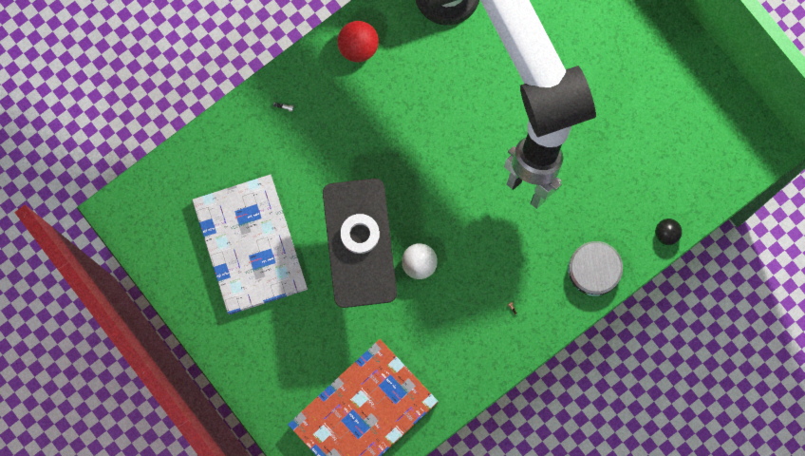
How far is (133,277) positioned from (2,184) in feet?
2.882

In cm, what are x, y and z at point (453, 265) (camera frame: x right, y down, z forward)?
(8.2, 6.0, 317.0)

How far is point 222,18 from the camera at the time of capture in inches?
157.37

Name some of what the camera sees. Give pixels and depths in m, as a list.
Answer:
- ball (419, 261): 3.114 m

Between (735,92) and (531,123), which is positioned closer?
(531,123)

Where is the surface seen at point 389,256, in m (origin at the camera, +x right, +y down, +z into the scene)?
(-0.020, 0.043, 3.047)

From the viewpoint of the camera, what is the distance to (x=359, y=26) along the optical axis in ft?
10.386

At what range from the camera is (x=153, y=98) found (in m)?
3.974

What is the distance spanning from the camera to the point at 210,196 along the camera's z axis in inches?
124.65

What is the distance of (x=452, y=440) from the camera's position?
387.2cm

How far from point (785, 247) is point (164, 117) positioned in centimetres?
126.8

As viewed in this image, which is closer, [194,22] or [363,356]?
[363,356]

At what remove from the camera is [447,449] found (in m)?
3.869

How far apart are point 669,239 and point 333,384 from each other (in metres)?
0.581

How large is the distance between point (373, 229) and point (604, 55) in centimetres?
50.5

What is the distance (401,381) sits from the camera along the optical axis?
311.4cm

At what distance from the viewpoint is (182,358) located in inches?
153.43

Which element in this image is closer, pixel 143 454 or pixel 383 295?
pixel 383 295
